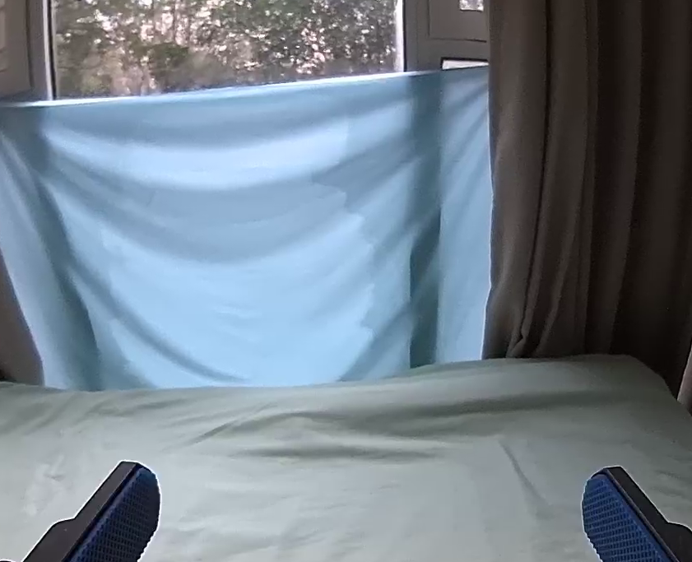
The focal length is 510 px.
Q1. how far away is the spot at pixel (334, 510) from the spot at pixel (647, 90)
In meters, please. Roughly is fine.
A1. 1.02 meters

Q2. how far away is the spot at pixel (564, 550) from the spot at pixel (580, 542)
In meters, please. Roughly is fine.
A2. 0.03 meters

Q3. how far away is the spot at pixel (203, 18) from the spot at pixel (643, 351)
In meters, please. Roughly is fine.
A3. 1.29 meters

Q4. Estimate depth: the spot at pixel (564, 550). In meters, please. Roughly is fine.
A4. 0.60 meters

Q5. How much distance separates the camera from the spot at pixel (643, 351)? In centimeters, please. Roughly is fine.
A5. 109 centimeters

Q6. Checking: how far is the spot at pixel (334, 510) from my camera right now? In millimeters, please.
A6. 718 millimeters

